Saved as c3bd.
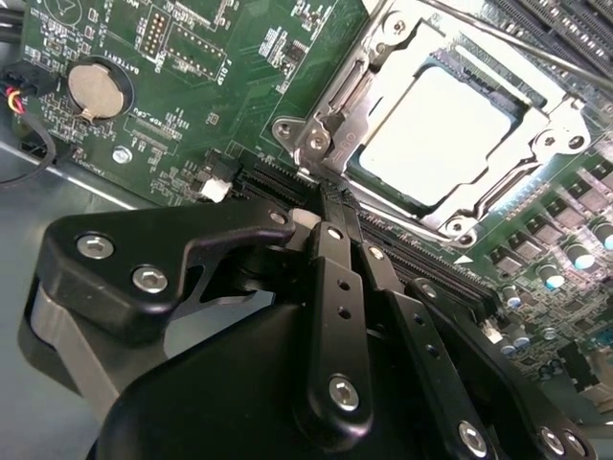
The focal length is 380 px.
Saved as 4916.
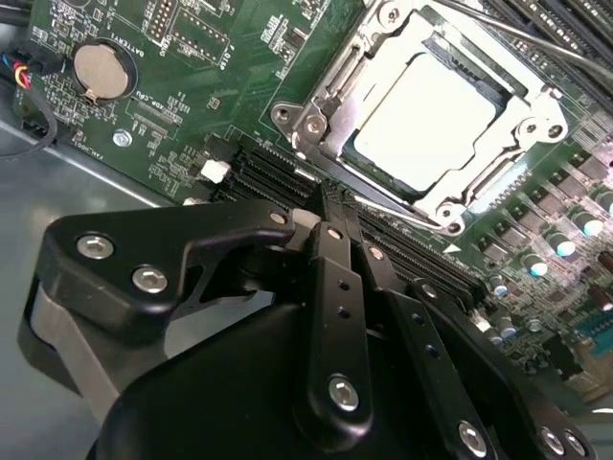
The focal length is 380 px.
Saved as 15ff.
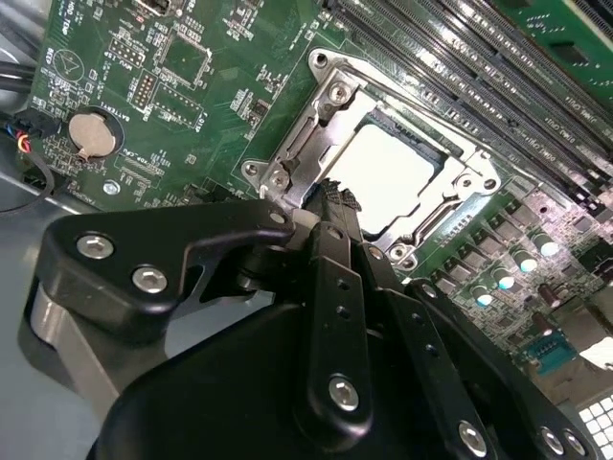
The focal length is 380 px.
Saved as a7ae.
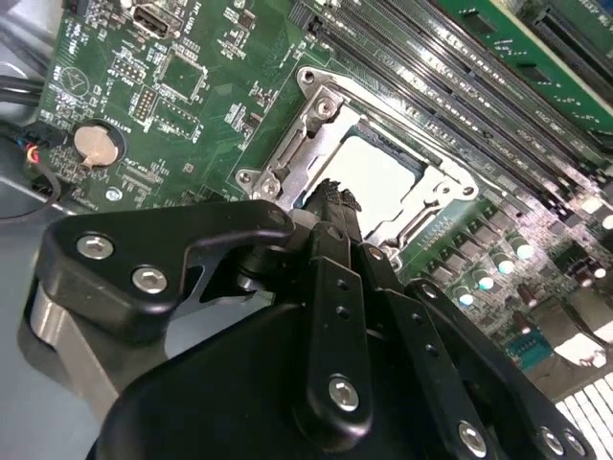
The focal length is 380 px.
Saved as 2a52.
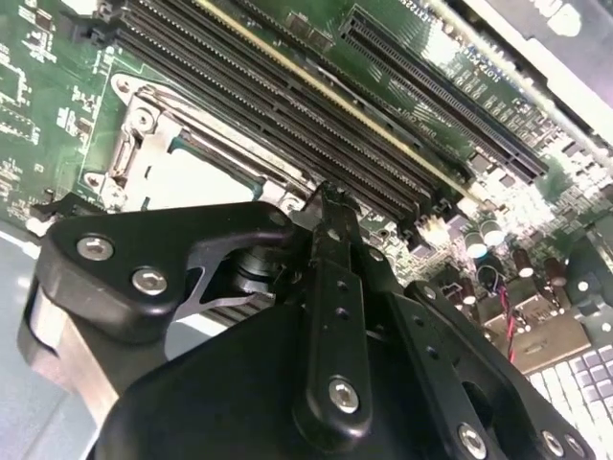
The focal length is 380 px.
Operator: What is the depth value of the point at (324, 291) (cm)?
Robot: 8.5 cm.
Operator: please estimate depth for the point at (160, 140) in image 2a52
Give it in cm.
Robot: 15.3 cm.
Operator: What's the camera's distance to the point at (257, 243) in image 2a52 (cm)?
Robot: 10.1 cm.
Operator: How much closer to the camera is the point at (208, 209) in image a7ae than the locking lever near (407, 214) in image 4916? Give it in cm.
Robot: 7.6 cm.
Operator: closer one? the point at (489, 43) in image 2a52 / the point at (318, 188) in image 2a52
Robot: The point at (489, 43) in image 2a52.
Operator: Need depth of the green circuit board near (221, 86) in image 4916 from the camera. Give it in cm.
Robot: 14.8 cm.
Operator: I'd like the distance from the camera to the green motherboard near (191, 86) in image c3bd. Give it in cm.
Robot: 13.9 cm.
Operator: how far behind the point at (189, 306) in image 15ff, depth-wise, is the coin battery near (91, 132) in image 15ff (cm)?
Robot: 7.0 cm.
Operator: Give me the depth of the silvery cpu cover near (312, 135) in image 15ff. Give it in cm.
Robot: 15.8 cm.
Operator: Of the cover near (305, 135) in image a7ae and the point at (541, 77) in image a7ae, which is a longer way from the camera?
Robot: The cover near (305, 135) in image a7ae.
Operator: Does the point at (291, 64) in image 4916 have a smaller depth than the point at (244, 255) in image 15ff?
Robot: No.
